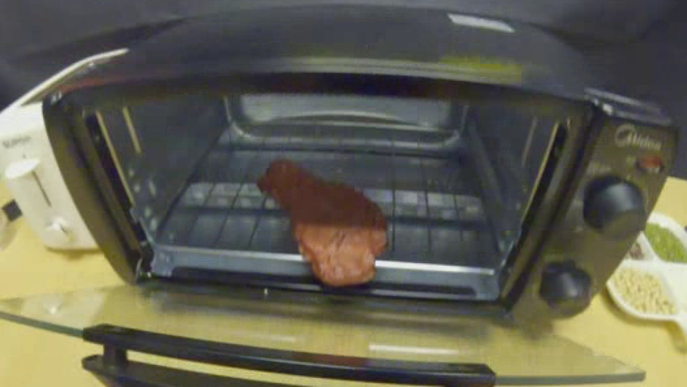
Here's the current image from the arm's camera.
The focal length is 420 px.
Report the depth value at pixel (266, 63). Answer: 19.1 cm
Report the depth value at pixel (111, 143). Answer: 23.6 cm
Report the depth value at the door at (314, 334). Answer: 28.3 cm
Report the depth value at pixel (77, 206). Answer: 24.1 cm
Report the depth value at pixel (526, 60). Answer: 22.1 cm
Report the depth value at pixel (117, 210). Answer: 25.1 cm
